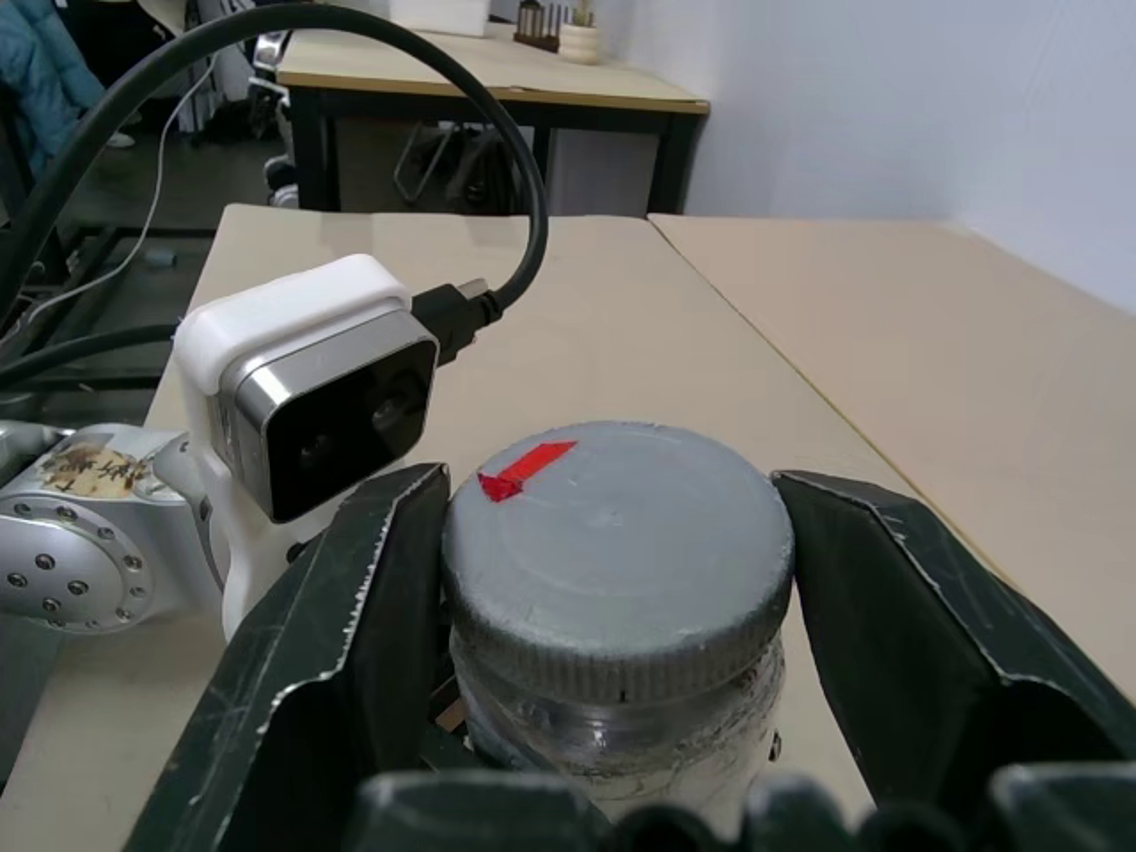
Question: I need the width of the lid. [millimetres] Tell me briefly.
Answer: Probably around 42 millimeters.

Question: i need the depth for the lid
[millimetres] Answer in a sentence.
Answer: The depth is 85 millimeters.

